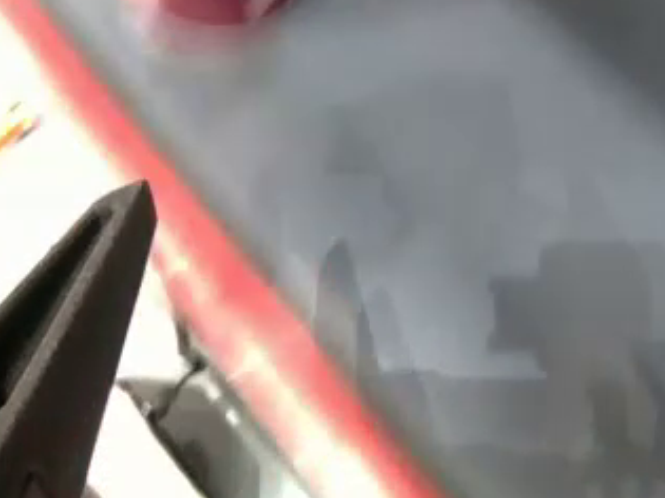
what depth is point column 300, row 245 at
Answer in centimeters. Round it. 24
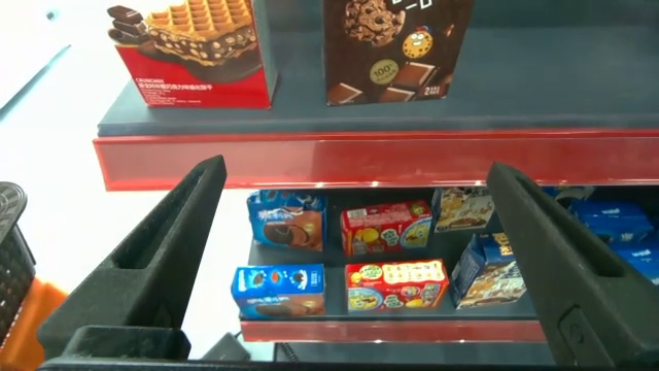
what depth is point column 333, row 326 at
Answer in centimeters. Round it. 50
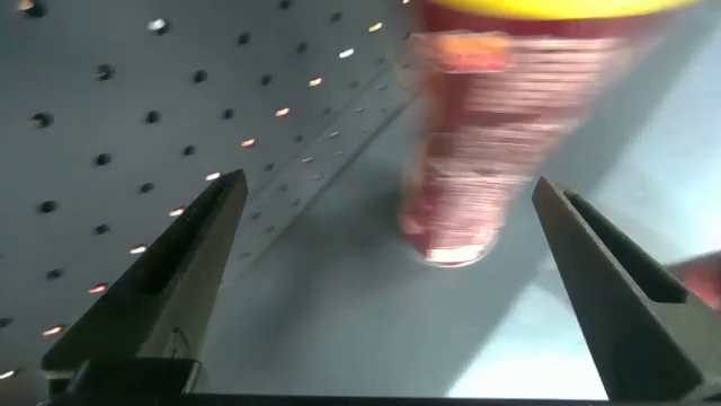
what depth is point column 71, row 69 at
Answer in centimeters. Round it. 11
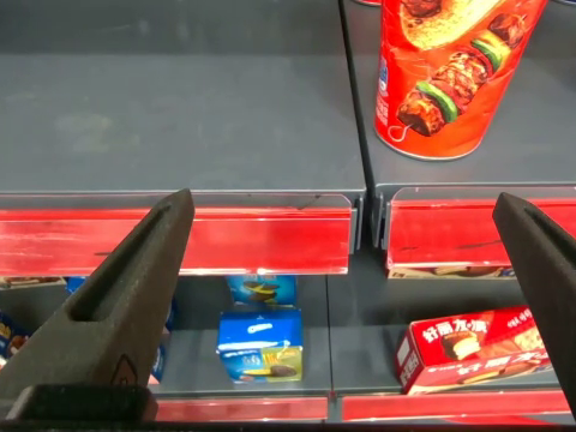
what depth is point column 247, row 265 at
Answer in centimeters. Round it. 22
